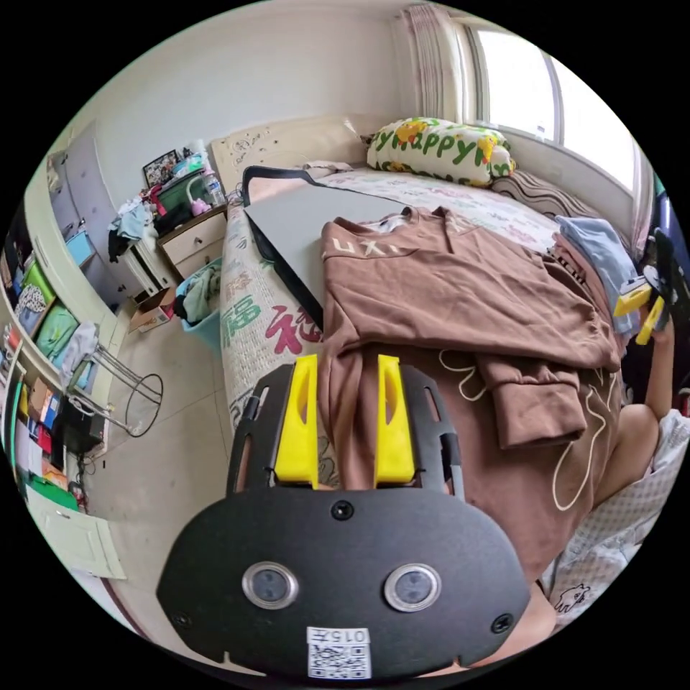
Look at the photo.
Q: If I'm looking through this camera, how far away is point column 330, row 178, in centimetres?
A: 112.8cm
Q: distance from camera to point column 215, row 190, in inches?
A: 40.3in
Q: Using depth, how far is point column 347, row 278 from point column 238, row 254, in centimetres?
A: 43.8cm
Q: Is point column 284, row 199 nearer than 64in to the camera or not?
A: yes
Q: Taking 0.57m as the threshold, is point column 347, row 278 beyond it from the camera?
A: no
